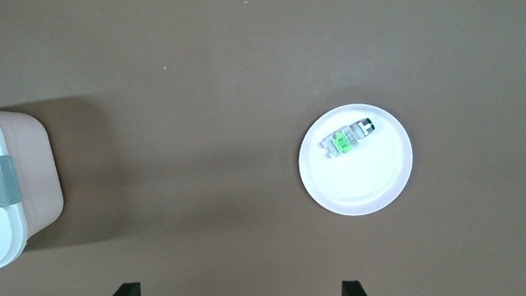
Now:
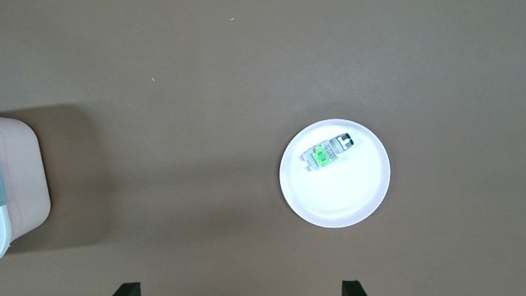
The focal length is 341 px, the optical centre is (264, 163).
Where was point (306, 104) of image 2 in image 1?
[324, 89]
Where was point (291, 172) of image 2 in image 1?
[311, 160]
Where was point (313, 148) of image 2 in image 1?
[334, 134]
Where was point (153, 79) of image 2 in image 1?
[164, 67]
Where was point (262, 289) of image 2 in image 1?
[282, 280]
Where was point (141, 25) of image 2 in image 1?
[151, 11]
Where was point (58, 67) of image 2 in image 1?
[65, 57]
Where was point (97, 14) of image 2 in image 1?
[103, 1]
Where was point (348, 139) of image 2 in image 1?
[369, 124]
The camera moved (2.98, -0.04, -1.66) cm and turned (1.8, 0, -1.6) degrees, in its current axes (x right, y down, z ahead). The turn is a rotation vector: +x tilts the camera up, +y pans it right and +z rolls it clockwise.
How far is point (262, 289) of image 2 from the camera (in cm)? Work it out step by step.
Same point in image 1: (282, 280)
Lens distortion: small
With the camera's turn undone = (282, 280) rotated by (-1.8, 0, 1.6) degrees = (279, 293)
Disparity in x = 279 - 262 = 17 px
Pixels from centre = 279 - 264 = 15 px
Depth = (focal length * move right - pixels from centre * move ahead) / disparity = (341 * 2.98 - 15 * (-1.66)) / 17 = (1016.18 - (-24.9)) / 17 = 1041.08 / 17 = 61.2 cm
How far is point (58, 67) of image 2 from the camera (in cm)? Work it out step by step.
Same point in image 1: (65, 57)
Lens distortion: small
With the camera's turn undone = (65, 57) rotated by (-1.8, 0, 1.6) degrees = (70, 63)
Disparity in x = 70 - 58 = 12 px
Pixels from centre = 70 - 264 = -194 px
Depth = (focal length * move right - pixels from centre * move ahead) / disparity = (341 * 2.98 - (-194) * (-1.66)) / 12 = (1016.18 - 322.04) / 12 = 694.14 / 12 = 57.8 cm
